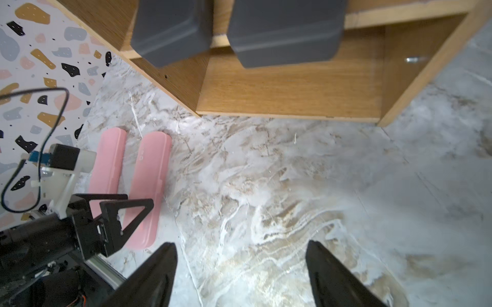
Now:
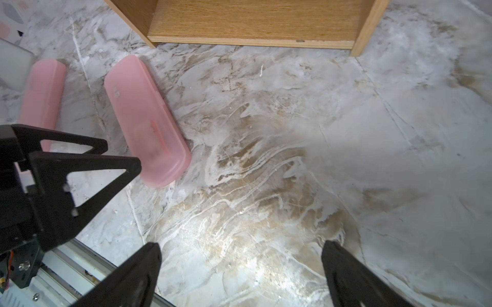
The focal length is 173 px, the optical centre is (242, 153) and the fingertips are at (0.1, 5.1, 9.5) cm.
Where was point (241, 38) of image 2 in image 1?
[276, 114]
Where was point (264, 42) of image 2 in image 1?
[297, 116]
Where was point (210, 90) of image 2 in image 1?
[250, 155]
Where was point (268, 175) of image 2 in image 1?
[310, 236]
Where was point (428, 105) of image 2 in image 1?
[459, 174]
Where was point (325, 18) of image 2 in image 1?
[350, 98]
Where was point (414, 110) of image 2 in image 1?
[446, 178]
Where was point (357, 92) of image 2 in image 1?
[387, 160]
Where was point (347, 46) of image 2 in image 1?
[373, 120]
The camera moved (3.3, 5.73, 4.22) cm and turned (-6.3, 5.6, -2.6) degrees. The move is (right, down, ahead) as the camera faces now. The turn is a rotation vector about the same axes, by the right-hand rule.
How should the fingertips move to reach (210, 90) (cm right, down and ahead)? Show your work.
Match in image 1: (250, 155)
Lens distortion: small, but non-square pixels can throw off triangulation
Depth ≈ 25.6 cm
Right of the camera ≈ -4.7 cm
Down from the camera ≈ -8.7 cm
Offset = (right, down, depth) − fingertips = (-4.7, -8.7, 25.6) − (0.1, 5.1, 9.5) = (-4.8, -13.8, 16.1) cm
Would closing now pinch that exact spot? no
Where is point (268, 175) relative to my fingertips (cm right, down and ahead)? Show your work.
Match in image 1: (310, 236)
Lens distortion: small, but non-square pixels can throw off triangulation
Depth ≈ 21.3 cm
Right of the camera ≈ 3.2 cm
Down from the camera ≈ 2.5 cm
Offset = (right, down, depth) − fingertips = (3.2, 2.5, 21.3) − (0.1, 5.1, 9.5) = (3.1, -2.6, 11.8) cm
Would closing now pinch that exact spot? no
